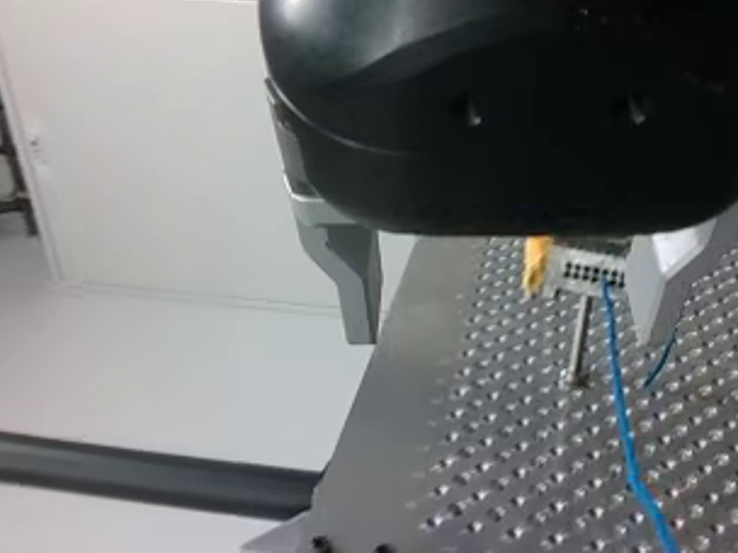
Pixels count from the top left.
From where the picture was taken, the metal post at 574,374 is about 467 mm away.
